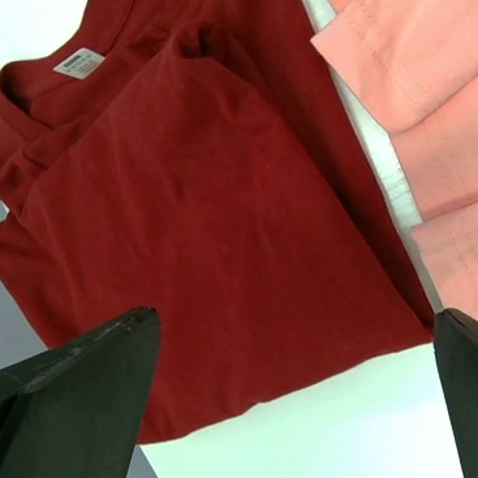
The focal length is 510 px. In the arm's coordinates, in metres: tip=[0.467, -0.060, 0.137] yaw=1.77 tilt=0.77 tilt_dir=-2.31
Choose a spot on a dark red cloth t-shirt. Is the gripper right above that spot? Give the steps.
Dark red cloth t-shirt: at (192, 198)
Spot straight below the gripper: (411, 233)
Error right in the picture ~ -0.121 m
Error up in the picture ~ 0.008 m
Picture right, in the arm's axes = (cos(yaw), sin(yaw)) = (cos(1.77), sin(1.77)) = (-0.198, 0.980)
Picture up, in the arm's axes = (-sin(yaw), cos(yaw)) = (-0.980, -0.198)
Move = error right * picture right + error up * picture up = -0.121 * (-0.198, 0.980) + 0.008 * (-0.980, -0.198) = (0.016, -0.120) m
Goal = tip + move = (0.467, -0.060) + (0.016, -0.120) = (0.483, -0.180) m
Length of the move = sqrt(0.016**2 + (-0.120)**2) = 0.121 m
Lined up (within 0.02 m)? 0.121 >= 0.02, so no
